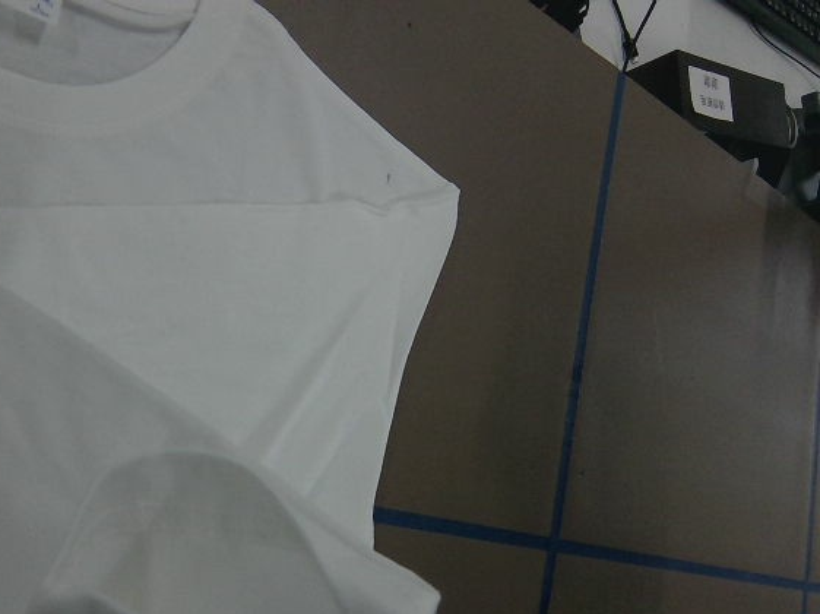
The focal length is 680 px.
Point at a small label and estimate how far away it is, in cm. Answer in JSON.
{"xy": [711, 94], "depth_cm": 73.1}
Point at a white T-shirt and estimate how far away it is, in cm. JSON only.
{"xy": [165, 255], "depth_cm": 35.5}
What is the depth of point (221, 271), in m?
0.371
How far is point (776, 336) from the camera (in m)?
0.708
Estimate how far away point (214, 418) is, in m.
0.361
